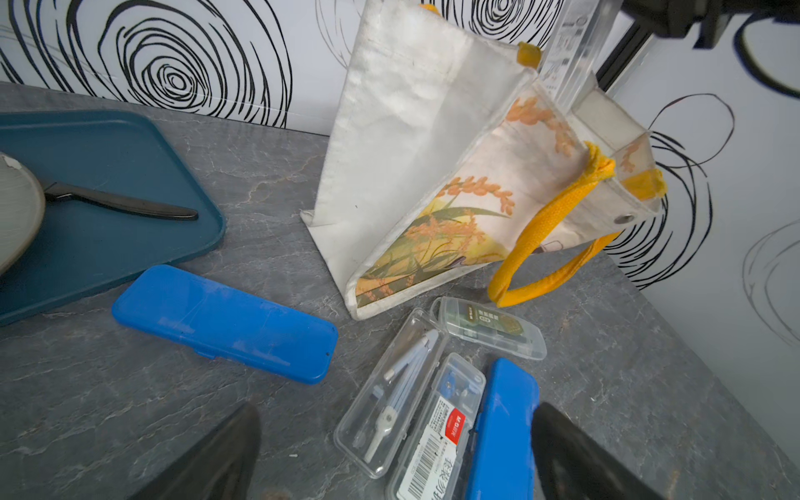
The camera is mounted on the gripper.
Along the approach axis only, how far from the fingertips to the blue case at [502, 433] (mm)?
87
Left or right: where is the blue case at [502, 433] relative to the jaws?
right
